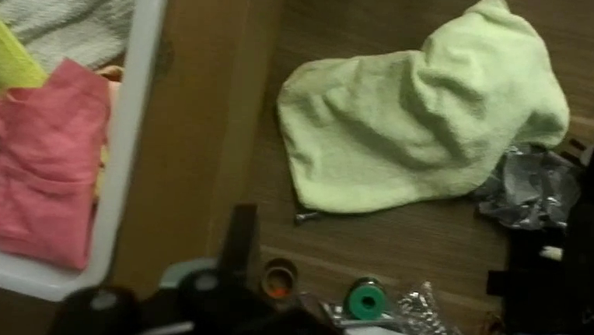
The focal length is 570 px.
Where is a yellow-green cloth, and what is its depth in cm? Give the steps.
Position in the image: (402, 121)
Opposite edges: (290, 163), (551, 69)
Apparent size = sqrt((551 - 290)**2 + (163 - 69)**2) = 277 px
Physical size ~ 33.0 cm
Depth = focal length * physical size / apparent size = 570 * 33.0 / 277 = 67.9 cm
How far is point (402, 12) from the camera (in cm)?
68.8
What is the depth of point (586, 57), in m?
0.687
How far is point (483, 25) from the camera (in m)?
0.653
